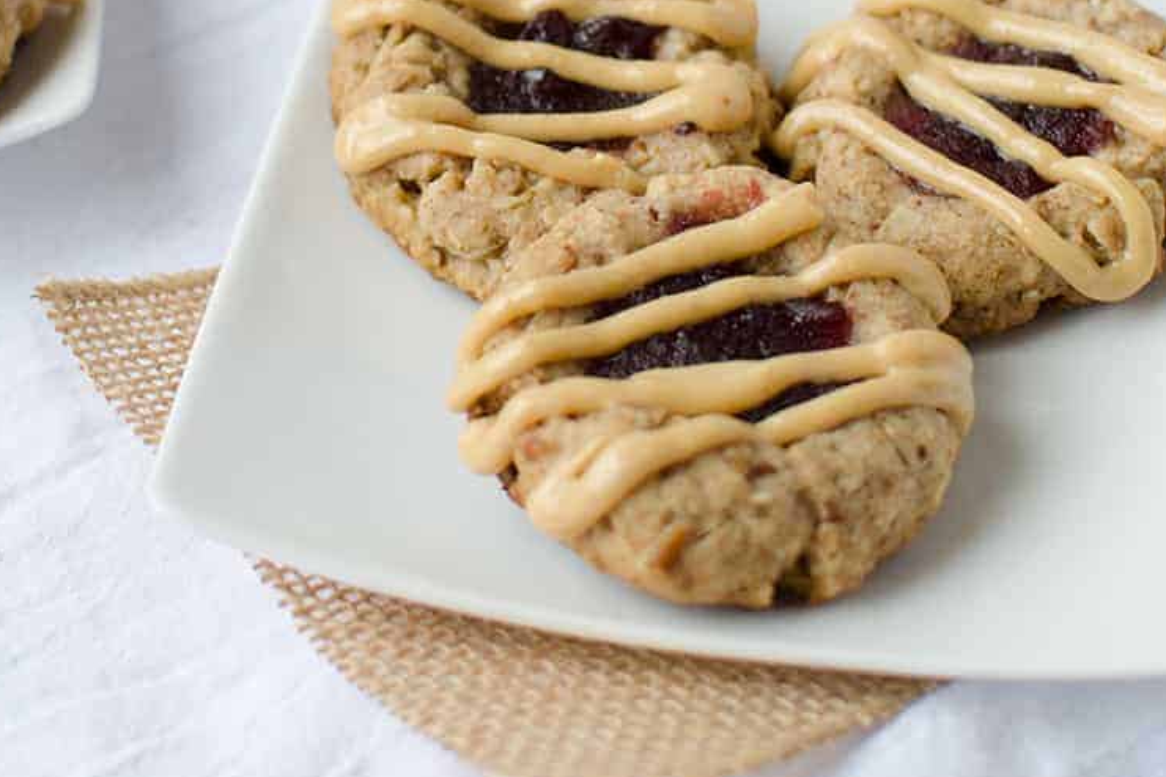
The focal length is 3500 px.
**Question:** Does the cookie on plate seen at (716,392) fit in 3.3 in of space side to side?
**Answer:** Yes.

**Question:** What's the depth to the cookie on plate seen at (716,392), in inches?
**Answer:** 16.7 in or so.

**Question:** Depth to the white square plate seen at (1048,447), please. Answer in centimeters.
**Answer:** Approximately 44.1 cm.

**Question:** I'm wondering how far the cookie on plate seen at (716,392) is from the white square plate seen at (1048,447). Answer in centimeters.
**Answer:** Close to 4.6 cm.

